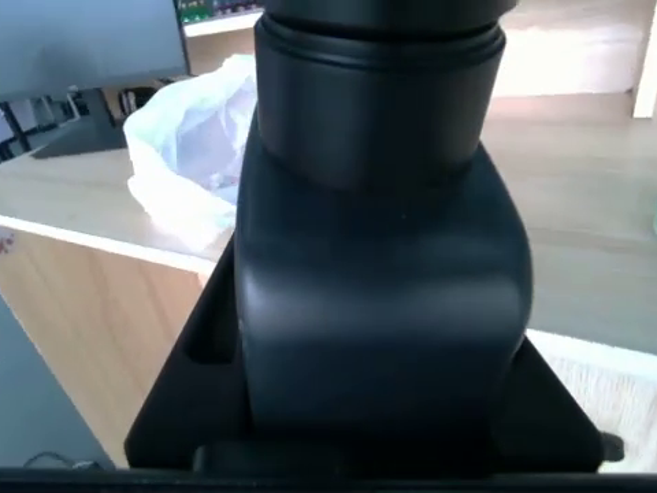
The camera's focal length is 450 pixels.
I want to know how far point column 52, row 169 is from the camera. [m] It's roughly 0.820m from the lens.
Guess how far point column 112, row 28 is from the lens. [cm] Maybe 84.2cm.
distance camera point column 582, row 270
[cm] Maybe 34.1cm.
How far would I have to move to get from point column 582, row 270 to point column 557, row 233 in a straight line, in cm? Estimated: 5.1cm.
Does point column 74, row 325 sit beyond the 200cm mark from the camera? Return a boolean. false
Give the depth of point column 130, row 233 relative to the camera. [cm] About 52.4cm.
